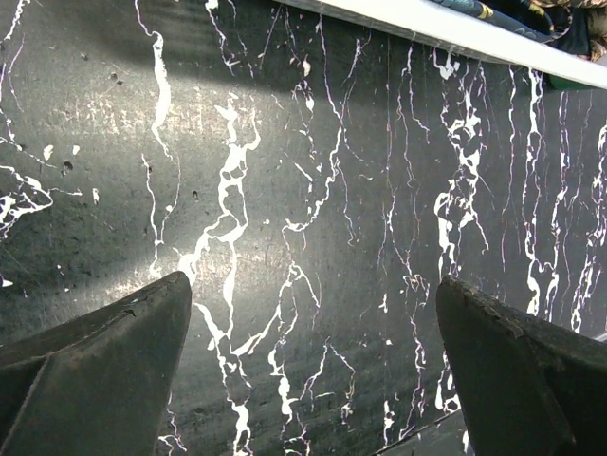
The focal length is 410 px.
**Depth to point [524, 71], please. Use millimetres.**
383

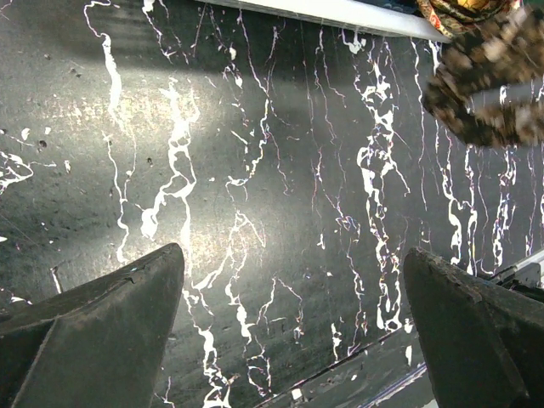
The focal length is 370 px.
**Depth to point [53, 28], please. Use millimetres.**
236

